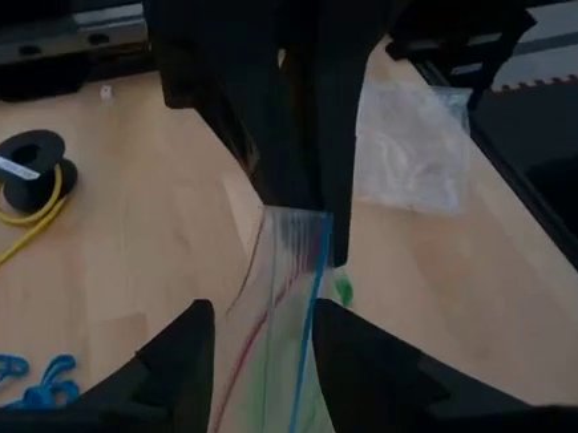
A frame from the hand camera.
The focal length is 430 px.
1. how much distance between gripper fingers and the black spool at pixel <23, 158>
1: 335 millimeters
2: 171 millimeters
1
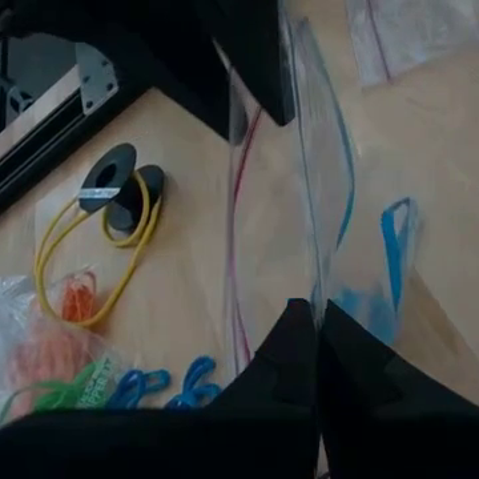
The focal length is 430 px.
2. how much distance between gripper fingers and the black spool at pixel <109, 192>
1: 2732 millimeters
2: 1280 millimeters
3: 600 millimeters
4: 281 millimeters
4
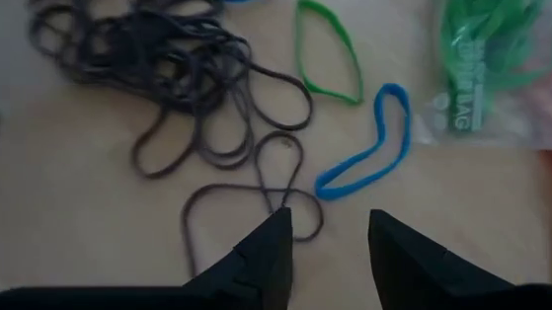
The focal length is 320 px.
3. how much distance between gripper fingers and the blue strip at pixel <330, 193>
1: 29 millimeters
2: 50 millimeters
2
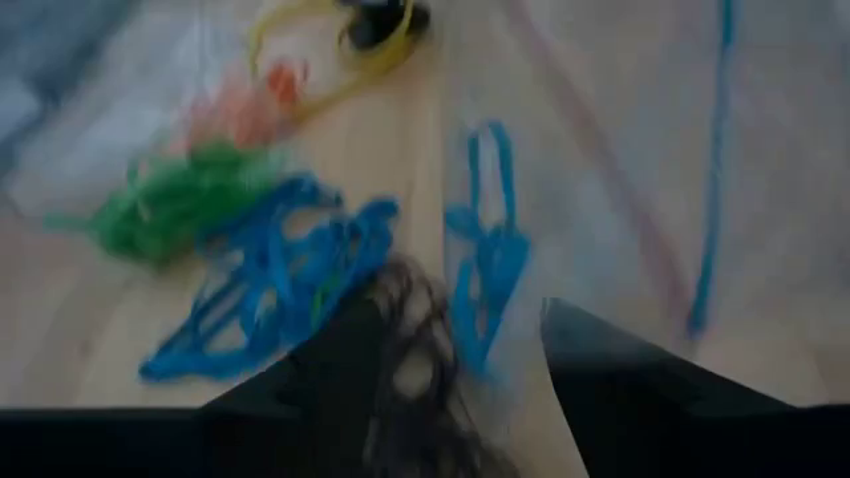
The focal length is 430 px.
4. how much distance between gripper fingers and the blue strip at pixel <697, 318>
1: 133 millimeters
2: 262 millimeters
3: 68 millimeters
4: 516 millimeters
1
